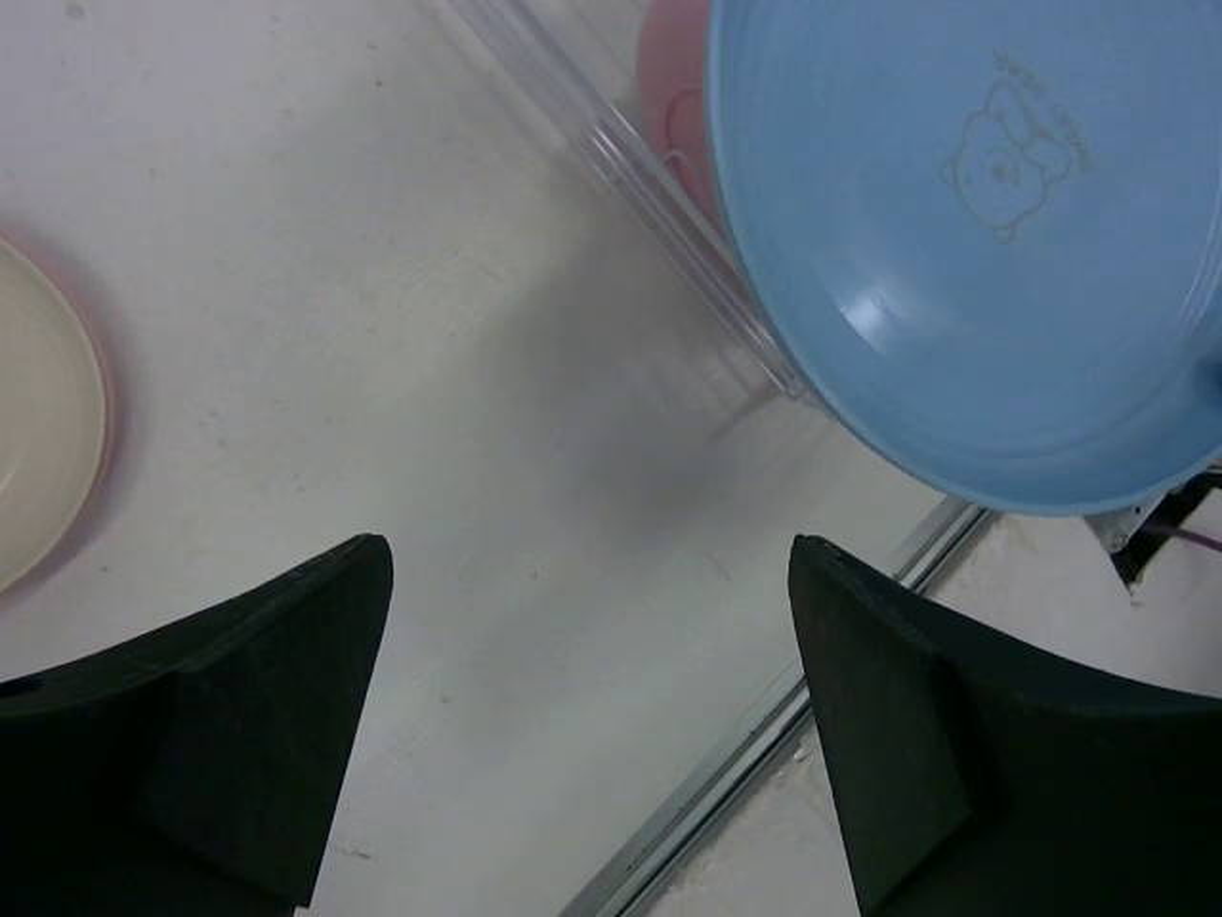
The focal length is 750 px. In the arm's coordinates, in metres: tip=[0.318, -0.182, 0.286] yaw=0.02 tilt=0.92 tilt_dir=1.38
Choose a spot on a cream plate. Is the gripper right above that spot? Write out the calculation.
Cream plate: at (39, 421)
Spot straight below the gripper: (471, 502)
Offset right in the image ≈ -0.209 m
Offset up in the image ≈ 0.042 m
Image right, in the arm's axes = (cos(yaw), sin(yaw)) = (cos(0.02), sin(0.02)) = (1.000, 0.020)
Image up, in the arm's axes = (-sin(yaw), cos(yaw)) = (-0.020, 1.000)
Move = offset right × image right + offset up × image up = -0.209 × (1.000, 0.020) + 0.042 × (-0.020, 1.000) = (-0.210, 0.038) m
New position = tip + move = (0.318, -0.182) + (-0.210, 0.038) = (0.108, -0.144) m
Length of the move = √((-0.210)² + 0.038²) = 0.213 m
Lined up (within 0.02 m)? 0.213 ≥ 0.02, so no
